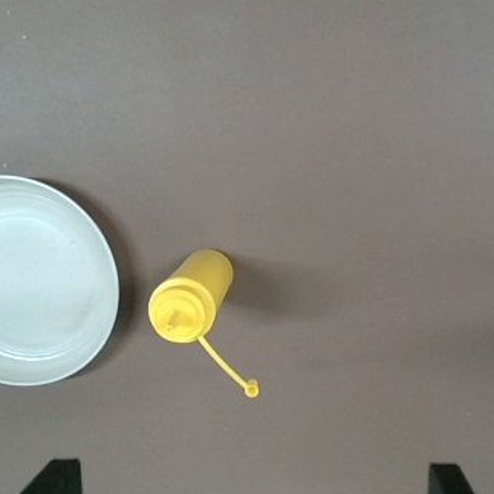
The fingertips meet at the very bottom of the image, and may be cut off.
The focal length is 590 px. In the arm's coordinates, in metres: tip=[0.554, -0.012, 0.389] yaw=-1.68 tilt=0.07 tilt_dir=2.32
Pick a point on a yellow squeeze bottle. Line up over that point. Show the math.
Yellow squeeze bottle: at (184, 303)
Spot straight below the gripper: (302, 254)
Offset right in the image ≈ -0.077 m
Offset up in the image ≈ -0.010 m
Image right, in the arm's axes = (cos(yaw), sin(yaw)) = (cos(-1.68), sin(-1.68)) = (-0.109, -0.994)
Image up, in the arm's axes = (-sin(yaw), cos(yaw)) = (0.994, -0.109)
Move = offset right · image right + offset up · image up = -0.077 · (-0.109, -0.994) + (-0.010) · (0.994, -0.109) = (-0.002, 0.078) m
Goal = tip + move = (0.554, -0.012) + (-0.002, 0.078) = (0.552, 0.066) m
Distance to move = √((-0.002)² + 0.078²) = 0.078 m
Lined up before the move (within 0.02 m)? 0.078 ≥ 0.02, so no
